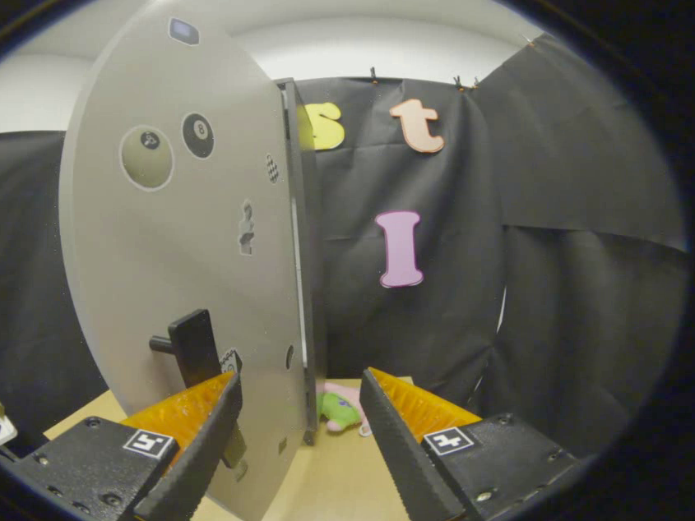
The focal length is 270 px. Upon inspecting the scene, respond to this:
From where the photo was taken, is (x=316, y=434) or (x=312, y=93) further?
(x=312, y=93)

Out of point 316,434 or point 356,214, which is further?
point 356,214

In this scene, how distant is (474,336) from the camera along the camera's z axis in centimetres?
118.5

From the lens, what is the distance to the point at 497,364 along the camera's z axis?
1.135 meters

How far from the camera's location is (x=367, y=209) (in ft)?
3.506

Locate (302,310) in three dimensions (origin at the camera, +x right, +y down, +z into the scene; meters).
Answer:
(-0.078, 0.101, 0.464)

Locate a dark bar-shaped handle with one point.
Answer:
(192,346)

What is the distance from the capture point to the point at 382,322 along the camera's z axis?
45.18 inches

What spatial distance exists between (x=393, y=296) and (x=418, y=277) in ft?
0.457

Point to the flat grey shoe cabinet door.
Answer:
(169,242)

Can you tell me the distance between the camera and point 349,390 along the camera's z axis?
78.1 centimetres

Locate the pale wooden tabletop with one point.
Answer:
(334, 481)

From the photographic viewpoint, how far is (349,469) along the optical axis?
0.494 metres

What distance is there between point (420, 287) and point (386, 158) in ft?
2.077

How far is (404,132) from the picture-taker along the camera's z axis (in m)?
1.030

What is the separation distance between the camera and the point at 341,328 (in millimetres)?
1138

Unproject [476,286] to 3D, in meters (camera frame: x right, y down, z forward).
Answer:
(0.607, 0.123, 1.150)

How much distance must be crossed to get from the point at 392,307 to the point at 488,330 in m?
0.553

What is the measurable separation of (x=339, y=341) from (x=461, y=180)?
3.224 ft
